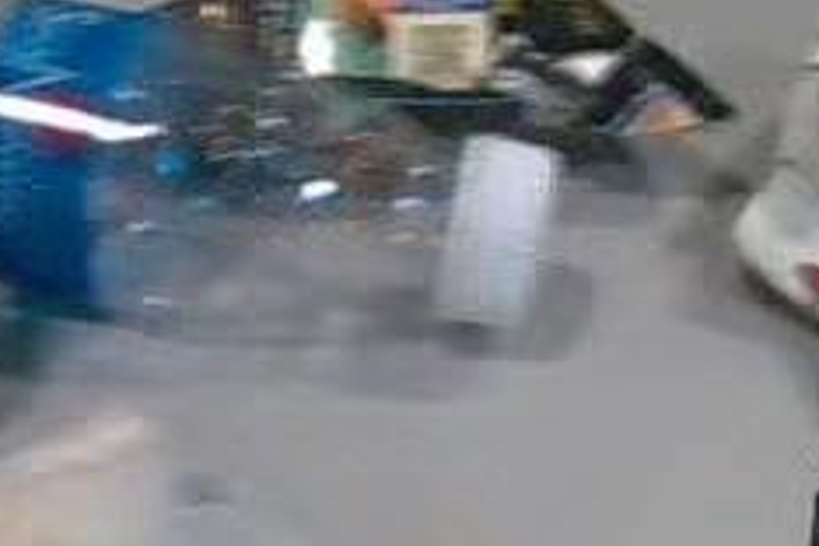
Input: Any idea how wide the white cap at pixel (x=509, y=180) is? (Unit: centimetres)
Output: 1.5
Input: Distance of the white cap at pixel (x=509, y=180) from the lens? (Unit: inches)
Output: 8.6
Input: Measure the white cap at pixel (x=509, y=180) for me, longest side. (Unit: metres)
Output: 0.029
